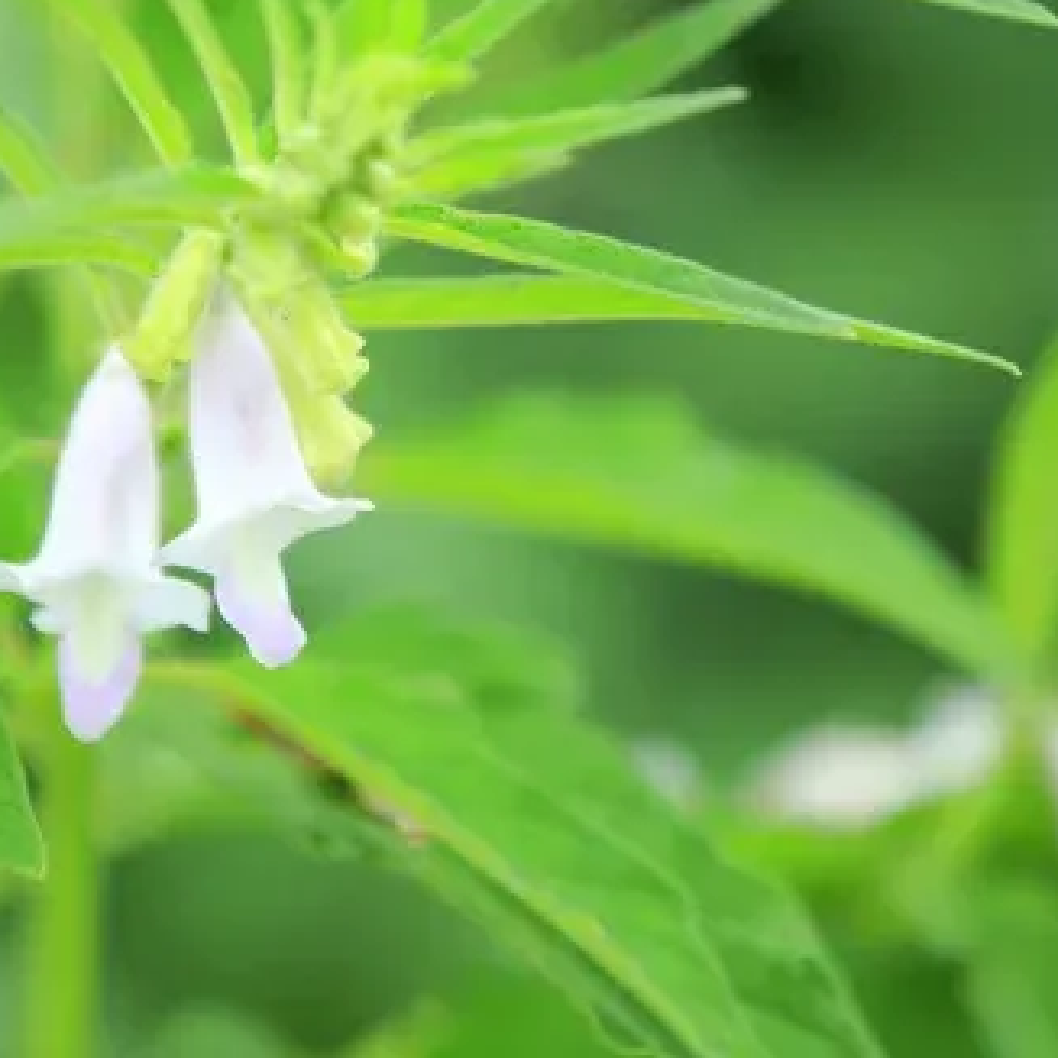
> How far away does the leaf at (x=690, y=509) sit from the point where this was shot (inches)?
19.3
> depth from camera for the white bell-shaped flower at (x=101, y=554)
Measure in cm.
35.5
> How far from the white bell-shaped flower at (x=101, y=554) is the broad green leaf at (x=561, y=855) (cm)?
5.3
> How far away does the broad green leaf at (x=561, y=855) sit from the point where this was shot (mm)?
386
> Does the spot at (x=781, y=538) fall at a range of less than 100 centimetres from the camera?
Yes
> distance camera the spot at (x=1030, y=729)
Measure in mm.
536
